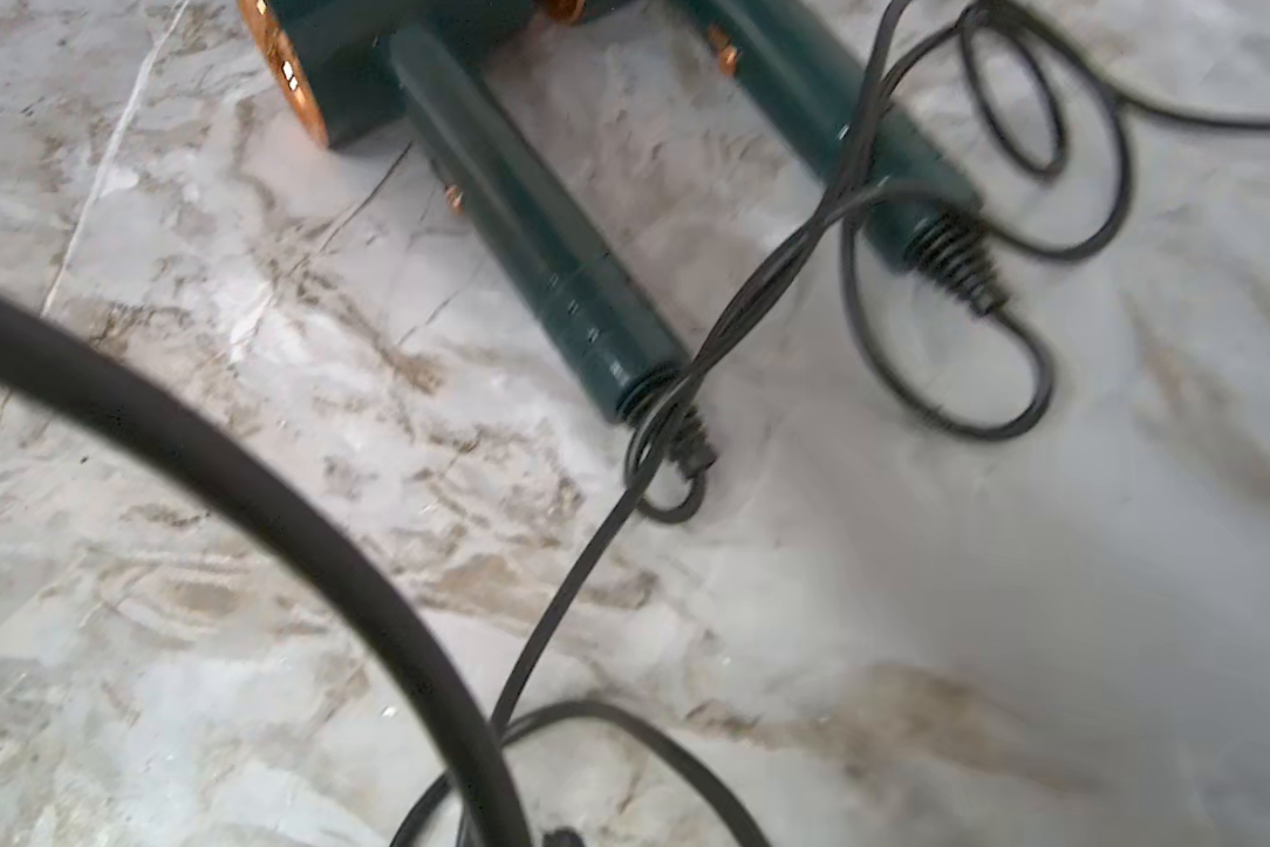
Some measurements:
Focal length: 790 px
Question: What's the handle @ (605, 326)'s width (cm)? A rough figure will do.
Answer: 3 centimeters

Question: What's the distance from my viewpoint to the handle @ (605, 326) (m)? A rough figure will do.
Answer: 0.24 meters

